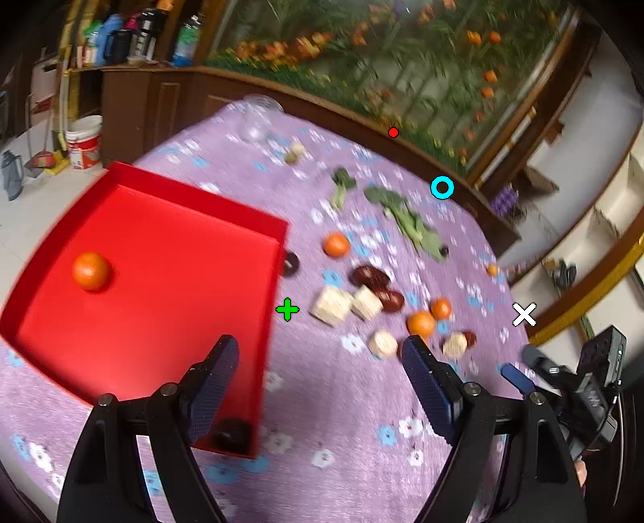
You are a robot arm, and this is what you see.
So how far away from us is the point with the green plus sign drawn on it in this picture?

10 inches.

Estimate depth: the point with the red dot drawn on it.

47 inches.

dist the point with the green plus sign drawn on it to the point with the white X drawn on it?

66 inches.

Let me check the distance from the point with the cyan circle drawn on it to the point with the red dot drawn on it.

19 inches.

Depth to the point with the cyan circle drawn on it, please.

54 inches.

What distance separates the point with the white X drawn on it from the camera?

47 inches.

